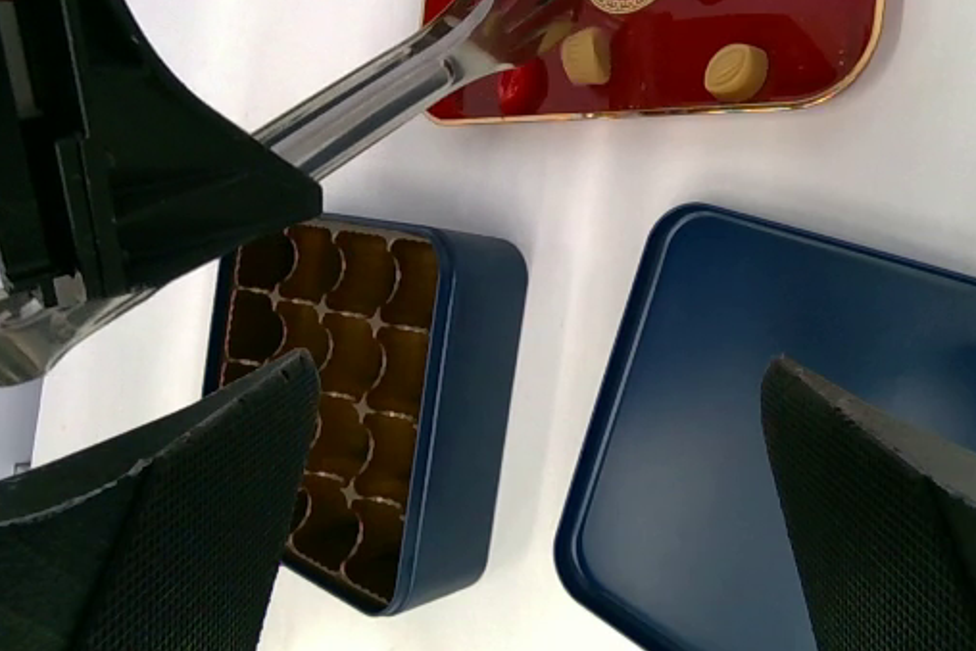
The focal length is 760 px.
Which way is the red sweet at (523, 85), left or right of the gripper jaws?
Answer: Left.
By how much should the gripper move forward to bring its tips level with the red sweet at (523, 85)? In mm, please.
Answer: About 231 mm.
